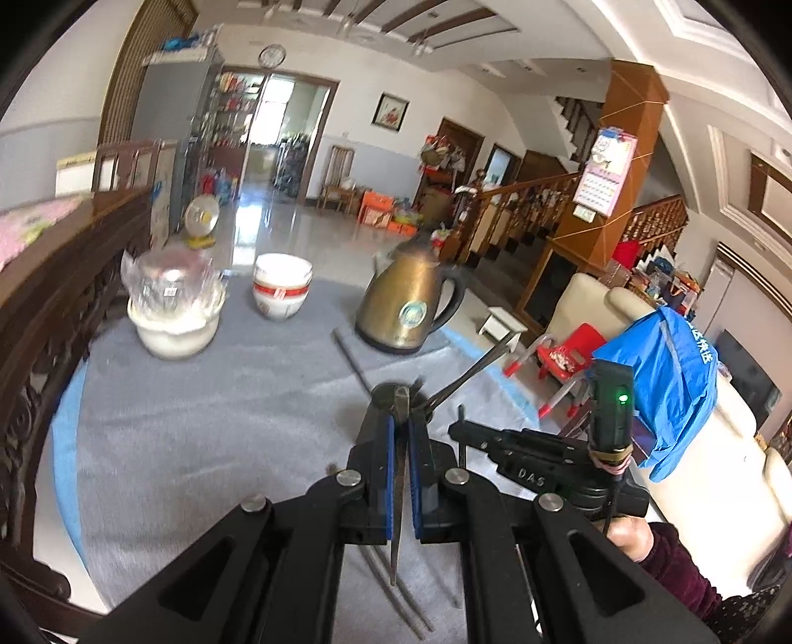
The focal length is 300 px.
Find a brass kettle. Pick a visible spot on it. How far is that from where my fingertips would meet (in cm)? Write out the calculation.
Where the fingertips would meet: at (394, 419), depth ~ 13.1 cm
Brass kettle: at (397, 311), depth ~ 58.2 cm
Ahead = object depth - fingertip depth = 58.2 - 13.1 = 45.1 cm
Right of the fingertips ~ 0.4 cm
Down from the fingertips ~ -9.0 cm
Straight-line distance = sqrt(ahead**2 + right**2 + down**2) = sqrt(45.1**2 + 0.4**2 + (-9.0)**2) = 46.0 cm
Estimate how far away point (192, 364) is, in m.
0.423
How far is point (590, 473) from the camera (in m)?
0.171
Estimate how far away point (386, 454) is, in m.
0.091
